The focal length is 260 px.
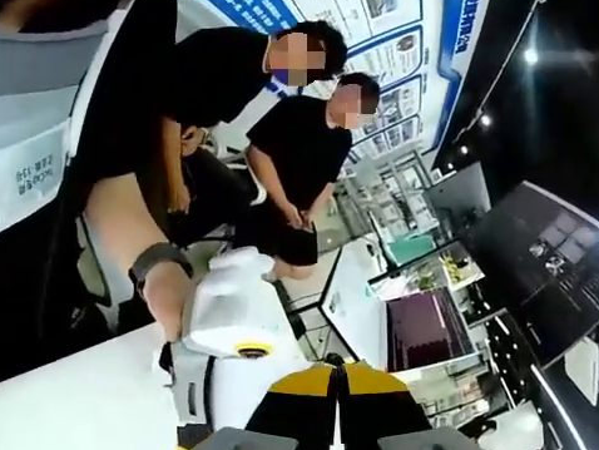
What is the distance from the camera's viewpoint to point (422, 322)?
2.101ft

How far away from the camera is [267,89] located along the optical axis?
5.538ft

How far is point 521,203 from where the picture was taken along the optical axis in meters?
0.64

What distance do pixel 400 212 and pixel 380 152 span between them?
50.15 inches

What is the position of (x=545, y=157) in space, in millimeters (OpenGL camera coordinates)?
(2660, 849, -1904)

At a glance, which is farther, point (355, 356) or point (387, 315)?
point (387, 315)

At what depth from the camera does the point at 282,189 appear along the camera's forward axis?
117.5 cm

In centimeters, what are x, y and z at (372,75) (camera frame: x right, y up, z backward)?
(56.0, 126.1, -189.7)

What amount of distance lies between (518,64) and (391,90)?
142.3cm

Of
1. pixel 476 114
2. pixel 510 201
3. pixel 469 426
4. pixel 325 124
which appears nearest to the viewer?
pixel 510 201

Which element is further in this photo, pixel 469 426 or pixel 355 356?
pixel 469 426

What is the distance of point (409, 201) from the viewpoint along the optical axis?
14.956ft

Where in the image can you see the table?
[49,431]

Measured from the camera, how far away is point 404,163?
501.5 cm

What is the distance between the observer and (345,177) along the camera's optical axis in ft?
13.67

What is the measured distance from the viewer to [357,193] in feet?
14.66

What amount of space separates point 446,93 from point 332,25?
2.13m

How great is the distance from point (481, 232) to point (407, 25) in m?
1.56
